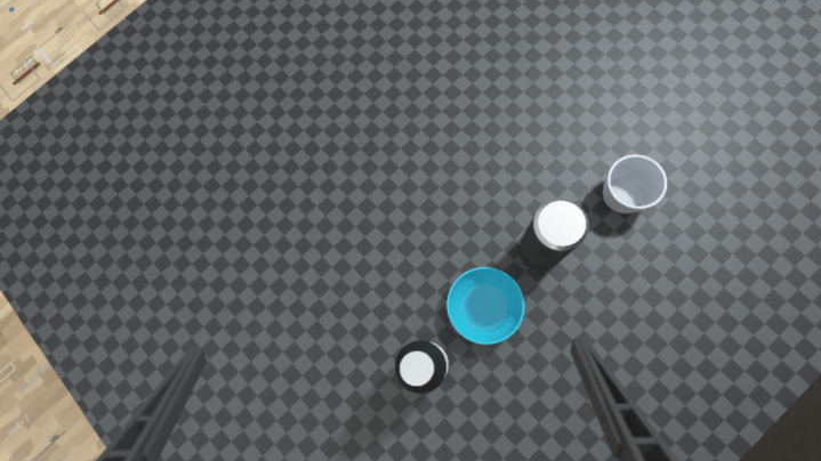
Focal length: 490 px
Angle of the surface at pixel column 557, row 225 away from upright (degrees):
90°
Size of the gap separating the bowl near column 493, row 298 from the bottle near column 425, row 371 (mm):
27 mm
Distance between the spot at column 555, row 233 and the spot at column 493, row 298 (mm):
149 mm
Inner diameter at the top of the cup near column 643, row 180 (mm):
61 mm
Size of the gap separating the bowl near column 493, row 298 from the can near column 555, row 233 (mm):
28 mm
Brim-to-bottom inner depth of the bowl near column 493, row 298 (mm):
27 mm
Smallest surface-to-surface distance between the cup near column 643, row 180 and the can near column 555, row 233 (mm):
69 mm
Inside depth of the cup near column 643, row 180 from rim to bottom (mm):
45 mm
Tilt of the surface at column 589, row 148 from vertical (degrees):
90°
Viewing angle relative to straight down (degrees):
15°
